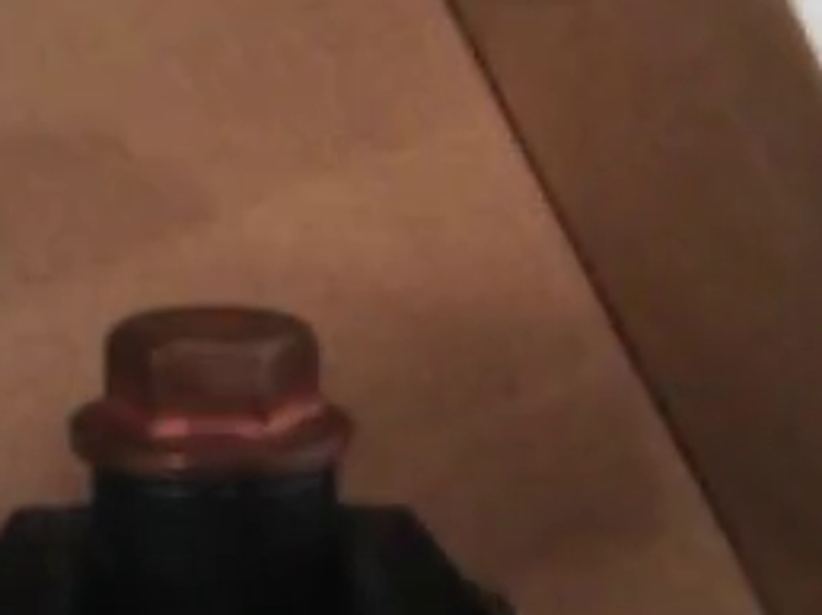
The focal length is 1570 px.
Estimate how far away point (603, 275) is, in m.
0.164
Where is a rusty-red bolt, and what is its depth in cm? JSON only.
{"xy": [208, 383], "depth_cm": 10.4}
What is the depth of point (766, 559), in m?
0.160
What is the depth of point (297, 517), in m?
0.104
